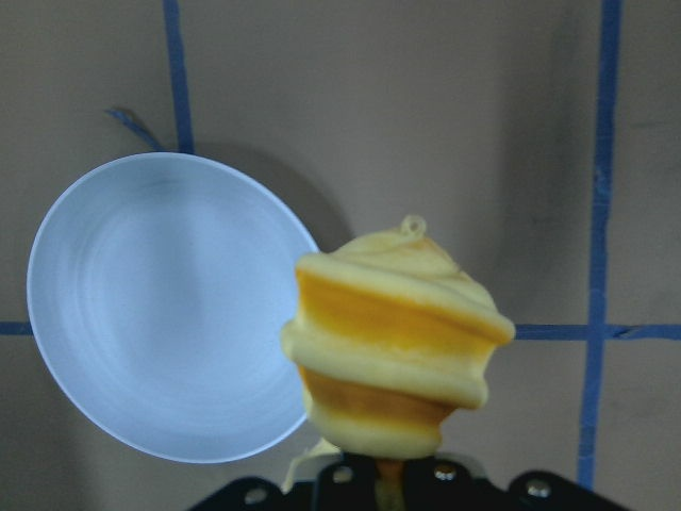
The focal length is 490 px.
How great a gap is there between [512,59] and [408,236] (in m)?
0.175

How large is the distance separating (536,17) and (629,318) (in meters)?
0.180

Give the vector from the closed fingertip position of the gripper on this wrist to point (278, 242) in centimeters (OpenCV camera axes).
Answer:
(-5.2, -6.6, 14.8)

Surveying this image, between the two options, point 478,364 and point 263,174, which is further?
point 263,174

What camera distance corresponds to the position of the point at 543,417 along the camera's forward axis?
0.313 m

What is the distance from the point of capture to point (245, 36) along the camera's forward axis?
11.30 inches

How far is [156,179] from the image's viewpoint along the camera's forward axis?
29.8cm

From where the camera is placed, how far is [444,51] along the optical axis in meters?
0.274

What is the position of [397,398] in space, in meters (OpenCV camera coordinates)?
(0.014, 0.036, 0.126)

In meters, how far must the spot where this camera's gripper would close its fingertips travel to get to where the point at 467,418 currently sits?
0.181

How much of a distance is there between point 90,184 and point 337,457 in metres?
0.242

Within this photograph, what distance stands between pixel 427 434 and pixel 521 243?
0.191 meters

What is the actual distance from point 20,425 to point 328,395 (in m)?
0.354

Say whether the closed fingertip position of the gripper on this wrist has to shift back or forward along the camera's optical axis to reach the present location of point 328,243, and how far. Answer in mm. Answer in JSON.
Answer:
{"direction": "forward", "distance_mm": 146}

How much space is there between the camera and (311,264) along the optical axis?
0.429ft

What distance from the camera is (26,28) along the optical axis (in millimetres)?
304

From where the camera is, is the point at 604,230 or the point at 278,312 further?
the point at 278,312

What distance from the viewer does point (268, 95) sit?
0.292 metres

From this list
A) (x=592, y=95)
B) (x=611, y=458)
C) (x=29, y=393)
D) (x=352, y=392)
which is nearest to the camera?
(x=352, y=392)

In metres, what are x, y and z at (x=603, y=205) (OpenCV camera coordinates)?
(0.148, -0.028, 0.281)

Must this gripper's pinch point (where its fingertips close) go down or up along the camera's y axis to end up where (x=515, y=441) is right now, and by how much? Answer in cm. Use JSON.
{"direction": "down", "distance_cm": 6.2}

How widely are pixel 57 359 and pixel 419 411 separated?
286 mm

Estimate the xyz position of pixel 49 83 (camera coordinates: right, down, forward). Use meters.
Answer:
(-0.184, -0.108, 0.309)

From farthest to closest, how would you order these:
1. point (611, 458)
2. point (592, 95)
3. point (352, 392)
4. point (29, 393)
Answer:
point (29, 393)
point (611, 458)
point (592, 95)
point (352, 392)

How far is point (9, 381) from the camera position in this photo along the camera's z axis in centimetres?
36.4

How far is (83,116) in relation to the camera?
311 mm

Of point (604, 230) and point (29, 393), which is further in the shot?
point (29, 393)
